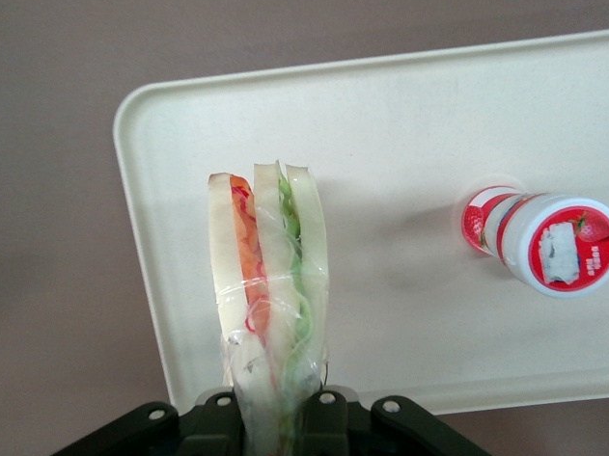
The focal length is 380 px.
Which lies at the greater depth: pixel (585, 283) or the tray at (400, 130)?

the tray at (400, 130)

The sandwich at (269, 284) is how far from the camera? Roughly is fine. Spell it out.

one hundred twenty-three millimetres

From where this photo was taken, how far away is pixel (196, 100)? Roughly is fine. Spell it out.

two hundred fifty-two millimetres

Pick the farther one: pixel (309, 305) or pixel (497, 353).

pixel (497, 353)

